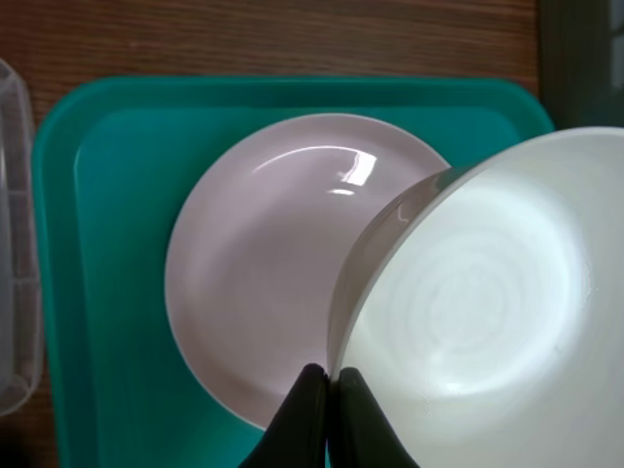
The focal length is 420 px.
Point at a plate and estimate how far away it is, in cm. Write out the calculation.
Location: (260, 260)
Endpoints: (196, 378), (358, 116)
Size in the image = √((358 - 196)² + (378 - 116)²) = 308 px
Actual size ≈ 16.8 cm
Depth = focal length · actual size / size in the image = 420 · 16.8 / 308 = 22.9 cm
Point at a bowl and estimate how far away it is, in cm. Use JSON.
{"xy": [525, 286], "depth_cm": 14.0}
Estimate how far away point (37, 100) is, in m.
0.226
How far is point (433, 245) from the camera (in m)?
0.128
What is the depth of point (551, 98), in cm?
27.0
